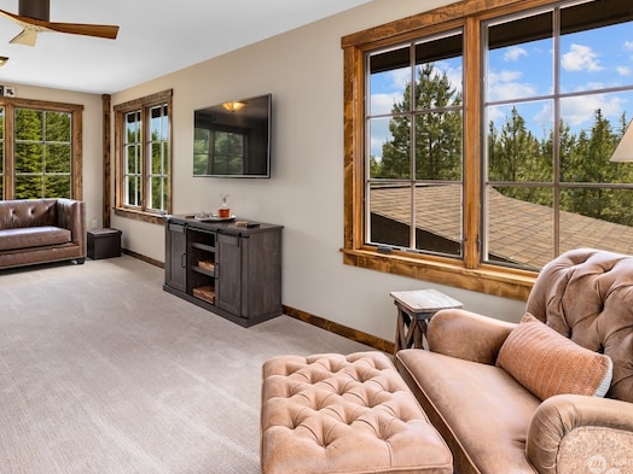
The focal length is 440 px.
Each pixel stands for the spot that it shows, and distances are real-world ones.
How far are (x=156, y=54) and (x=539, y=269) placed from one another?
13.8 feet

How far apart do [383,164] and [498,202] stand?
88 centimetres

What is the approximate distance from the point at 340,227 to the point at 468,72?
1.41 m

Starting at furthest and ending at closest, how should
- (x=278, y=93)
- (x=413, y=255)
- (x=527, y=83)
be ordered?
(x=278, y=93)
(x=413, y=255)
(x=527, y=83)

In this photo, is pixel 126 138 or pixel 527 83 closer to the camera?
pixel 527 83

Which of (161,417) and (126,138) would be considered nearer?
(161,417)

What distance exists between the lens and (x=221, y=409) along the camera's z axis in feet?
7.60

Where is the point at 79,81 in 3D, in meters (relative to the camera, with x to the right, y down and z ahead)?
(-3.27, -2.15, 5.84)

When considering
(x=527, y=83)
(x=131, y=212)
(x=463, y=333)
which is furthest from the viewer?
(x=131, y=212)

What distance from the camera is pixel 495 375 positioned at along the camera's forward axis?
1.79 m

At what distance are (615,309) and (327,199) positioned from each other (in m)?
2.23

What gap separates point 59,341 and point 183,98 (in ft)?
10.5

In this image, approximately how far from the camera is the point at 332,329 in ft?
11.7

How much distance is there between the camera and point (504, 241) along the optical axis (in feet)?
9.04

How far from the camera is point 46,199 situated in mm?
6148

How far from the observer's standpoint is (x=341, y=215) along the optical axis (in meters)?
3.46

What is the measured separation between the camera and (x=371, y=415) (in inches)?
57.1

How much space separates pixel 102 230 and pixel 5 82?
7.88ft

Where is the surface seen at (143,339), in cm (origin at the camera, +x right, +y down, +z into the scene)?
(-132, 78, 327)

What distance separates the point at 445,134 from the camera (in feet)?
9.68

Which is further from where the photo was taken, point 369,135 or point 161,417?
point 369,135

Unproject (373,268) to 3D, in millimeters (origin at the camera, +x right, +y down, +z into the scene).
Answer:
(420, 231, 3250)

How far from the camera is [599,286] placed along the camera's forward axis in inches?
68.9
